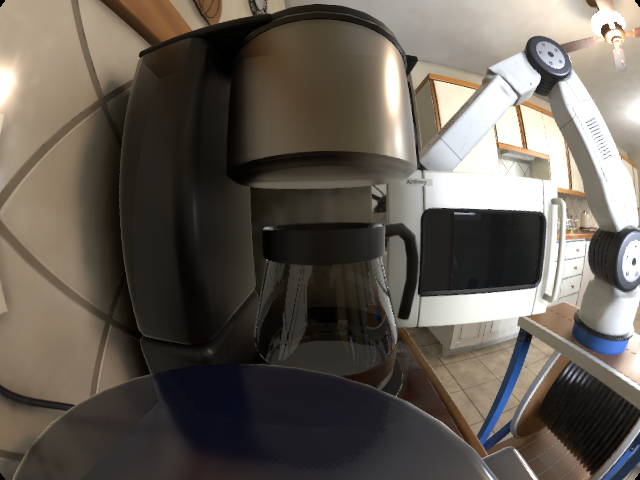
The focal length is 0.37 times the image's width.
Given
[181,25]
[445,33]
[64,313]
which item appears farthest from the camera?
[445,33]

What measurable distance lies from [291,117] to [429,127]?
6.348 ft

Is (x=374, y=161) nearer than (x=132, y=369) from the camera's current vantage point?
Yes

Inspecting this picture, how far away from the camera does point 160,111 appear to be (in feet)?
0.446

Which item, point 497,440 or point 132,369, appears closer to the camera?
point 132,369

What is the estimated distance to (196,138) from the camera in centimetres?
15.2

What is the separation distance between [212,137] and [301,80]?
0.094m

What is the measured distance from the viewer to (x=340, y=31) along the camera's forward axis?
12.6 centimetres

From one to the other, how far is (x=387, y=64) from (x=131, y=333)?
0.346 metres

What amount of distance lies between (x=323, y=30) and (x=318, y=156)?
3.95 inches

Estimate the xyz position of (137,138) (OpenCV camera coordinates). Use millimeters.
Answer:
(-145, -81, 138)

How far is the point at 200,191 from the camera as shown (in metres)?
0.163

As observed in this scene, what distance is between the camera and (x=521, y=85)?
26.8 centimetres

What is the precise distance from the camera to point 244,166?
0.520 ft

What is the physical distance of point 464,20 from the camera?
101.0 cm

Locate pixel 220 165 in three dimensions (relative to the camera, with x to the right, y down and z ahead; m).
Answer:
(-0.091, -0.068, 0.198)

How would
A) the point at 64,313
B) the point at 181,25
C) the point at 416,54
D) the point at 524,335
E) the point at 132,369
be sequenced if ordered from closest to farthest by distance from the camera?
1. the point at 64,313
2. the point at 132,369
3. the point at 181,25
4. the point at 524,335
5. the point at 416,54

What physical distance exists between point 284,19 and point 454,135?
1.182ft

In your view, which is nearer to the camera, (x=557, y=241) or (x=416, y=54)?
(x=557, y=241)

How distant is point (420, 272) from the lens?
1.097 feet

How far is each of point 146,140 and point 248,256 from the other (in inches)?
7.11

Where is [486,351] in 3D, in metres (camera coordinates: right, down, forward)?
(1.336, 0.894, 1.440)

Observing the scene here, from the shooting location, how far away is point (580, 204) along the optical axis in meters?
1.853
